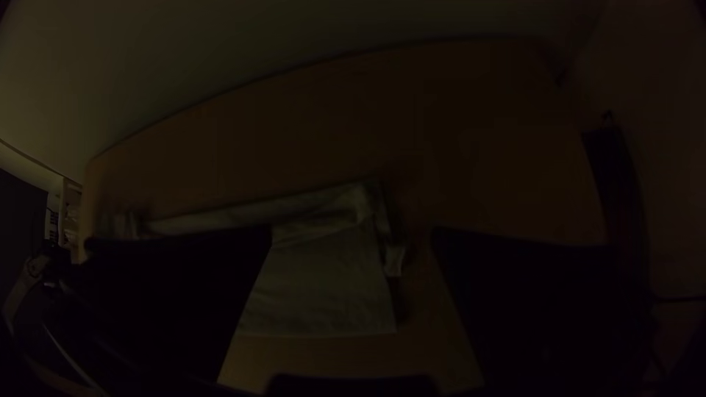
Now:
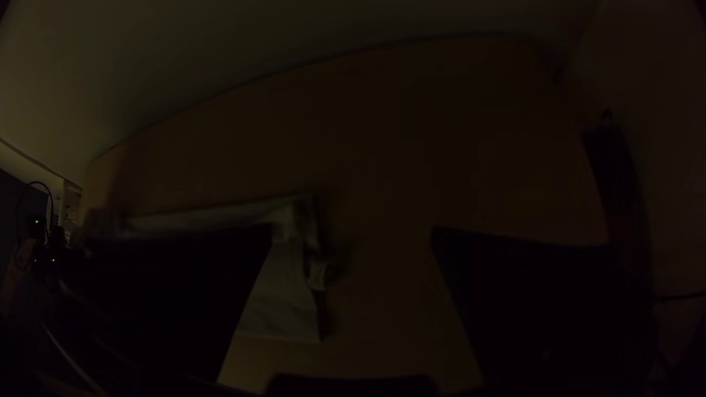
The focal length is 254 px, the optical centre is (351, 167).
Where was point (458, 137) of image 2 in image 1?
[464, 142]
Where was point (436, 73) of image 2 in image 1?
[442, 76]
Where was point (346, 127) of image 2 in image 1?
[351, 131]
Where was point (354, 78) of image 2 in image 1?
[359, 80]
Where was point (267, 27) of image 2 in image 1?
[271, 26]
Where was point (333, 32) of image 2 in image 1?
[338, 32]
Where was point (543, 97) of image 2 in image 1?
[548, 102]
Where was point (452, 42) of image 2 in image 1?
[459, 44]
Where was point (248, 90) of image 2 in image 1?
[252, 89]
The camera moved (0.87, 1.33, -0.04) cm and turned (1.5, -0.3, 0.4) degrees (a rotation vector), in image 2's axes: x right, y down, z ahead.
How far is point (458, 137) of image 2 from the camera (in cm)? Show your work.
In image 1: (464, 142)
Lens distortion: too large to triangulate
Depth ≈ 28.8 cm
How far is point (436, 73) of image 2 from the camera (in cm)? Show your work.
In image 1: (442, 76)
Lens distortion: too large to triangulate
Depth ≈ 32.6 cm
